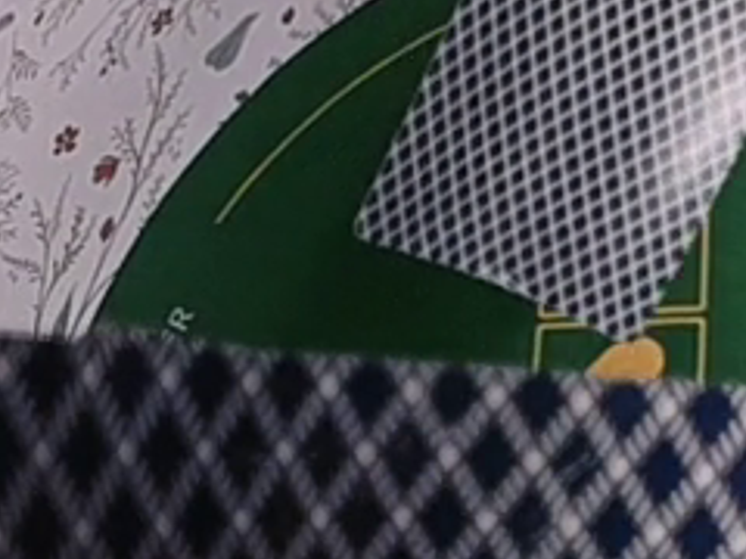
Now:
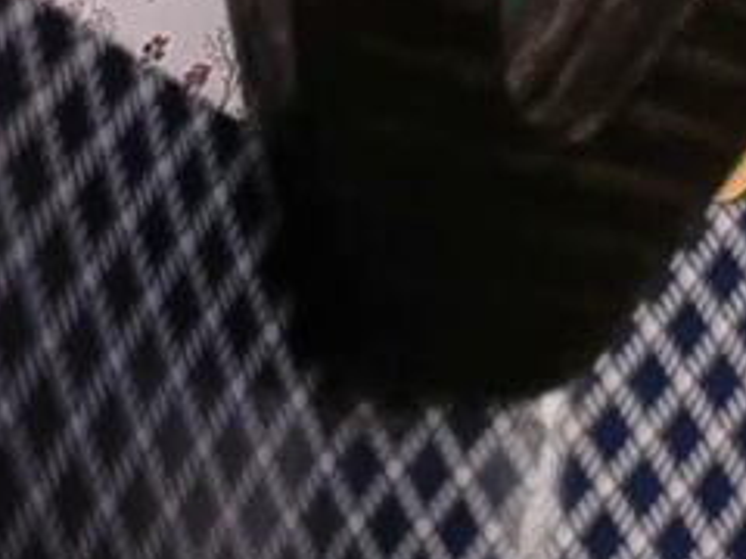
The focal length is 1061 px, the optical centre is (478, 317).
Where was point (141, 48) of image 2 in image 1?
[53, 138]
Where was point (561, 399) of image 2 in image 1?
moved
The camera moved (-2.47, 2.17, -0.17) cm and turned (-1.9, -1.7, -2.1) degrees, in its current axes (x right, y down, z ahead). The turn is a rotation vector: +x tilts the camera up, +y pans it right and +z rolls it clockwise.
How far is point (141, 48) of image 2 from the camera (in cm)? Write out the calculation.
In image 1: (53, 138)
Lens distortion: too large to triangulate
Depth ≈ 49.2 cm
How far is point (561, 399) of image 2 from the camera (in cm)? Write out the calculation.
In image 1: it moved, so can't triangulate
Depth ≈ 5.6 cm
